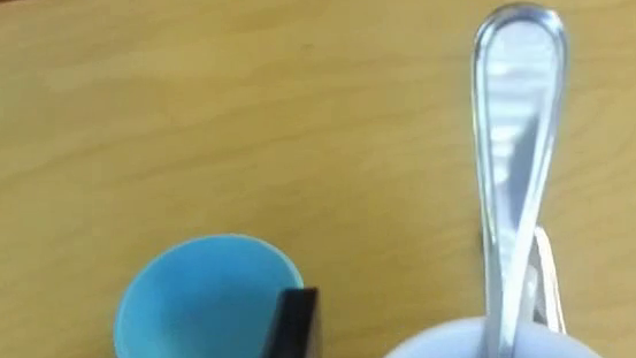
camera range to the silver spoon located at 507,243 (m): 0.21
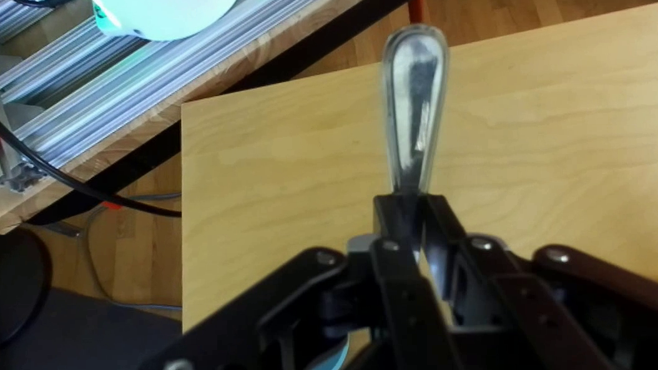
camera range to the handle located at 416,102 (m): 0.16
